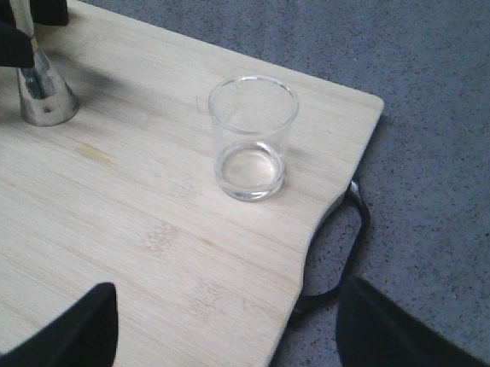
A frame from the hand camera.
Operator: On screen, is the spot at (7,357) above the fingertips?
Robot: No
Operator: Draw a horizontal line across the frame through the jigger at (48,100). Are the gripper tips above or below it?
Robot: Below
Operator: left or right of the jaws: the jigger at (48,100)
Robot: Left
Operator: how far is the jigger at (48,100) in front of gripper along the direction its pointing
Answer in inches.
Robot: Roughly 8 inches
